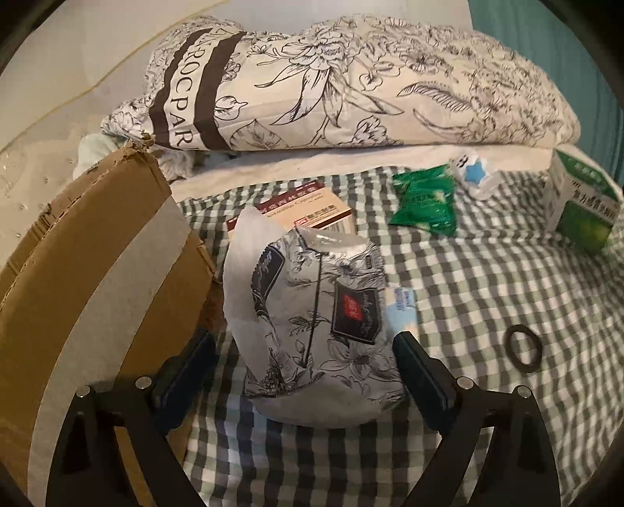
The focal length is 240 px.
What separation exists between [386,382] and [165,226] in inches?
5.35

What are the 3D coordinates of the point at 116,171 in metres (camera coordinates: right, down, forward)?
(-0.088, -0.045, 0.081)

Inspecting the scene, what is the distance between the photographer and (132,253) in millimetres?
94

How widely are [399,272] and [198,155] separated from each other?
1.467ft

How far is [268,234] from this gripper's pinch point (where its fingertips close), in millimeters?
58

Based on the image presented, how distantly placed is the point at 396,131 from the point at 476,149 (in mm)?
146

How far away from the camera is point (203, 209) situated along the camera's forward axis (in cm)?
30.0

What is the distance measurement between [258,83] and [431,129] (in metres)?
0.258

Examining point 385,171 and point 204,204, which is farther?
point 204,204

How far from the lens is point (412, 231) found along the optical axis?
0.200 metres

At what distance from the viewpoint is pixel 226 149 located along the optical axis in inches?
13.39

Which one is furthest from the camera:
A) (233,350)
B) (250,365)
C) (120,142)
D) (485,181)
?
(120,142)

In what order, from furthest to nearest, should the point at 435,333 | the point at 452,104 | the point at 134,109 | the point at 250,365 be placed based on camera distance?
the point at 134,109, the point at 452,104, the point at 435,333, the point at 250,365

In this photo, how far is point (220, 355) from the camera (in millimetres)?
160

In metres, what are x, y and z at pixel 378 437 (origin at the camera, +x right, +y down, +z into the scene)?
(0.043, 0.096, 0.105)

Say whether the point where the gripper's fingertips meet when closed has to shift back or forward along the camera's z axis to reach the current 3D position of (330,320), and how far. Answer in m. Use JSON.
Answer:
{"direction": "back", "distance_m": 0.023}

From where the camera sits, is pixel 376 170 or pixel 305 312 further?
pixel 376 170

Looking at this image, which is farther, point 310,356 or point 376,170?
point 376,170

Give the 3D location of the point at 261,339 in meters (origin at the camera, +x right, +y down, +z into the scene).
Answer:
(-0.017, 0.030, 0.094)

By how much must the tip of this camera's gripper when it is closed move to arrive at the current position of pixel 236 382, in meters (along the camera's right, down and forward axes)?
(-0.044, 0.043, 0.013)

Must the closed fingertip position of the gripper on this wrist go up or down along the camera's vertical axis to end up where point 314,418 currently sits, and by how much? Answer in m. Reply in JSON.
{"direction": "down", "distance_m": 0.026}

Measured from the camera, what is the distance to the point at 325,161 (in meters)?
0.330

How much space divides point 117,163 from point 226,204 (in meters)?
0.208

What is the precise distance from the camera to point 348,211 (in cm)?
18.8

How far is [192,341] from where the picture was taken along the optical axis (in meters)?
0.091

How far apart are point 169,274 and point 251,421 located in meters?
0.101

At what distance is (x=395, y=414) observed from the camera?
4.36 inches
